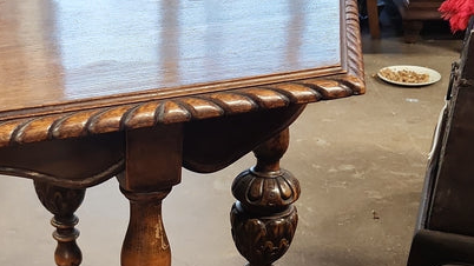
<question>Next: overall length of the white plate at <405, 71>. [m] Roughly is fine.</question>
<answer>It's 0.2 m long.</answer>
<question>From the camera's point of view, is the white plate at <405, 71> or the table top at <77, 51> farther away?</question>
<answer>The white plate sits farther back.</answer>
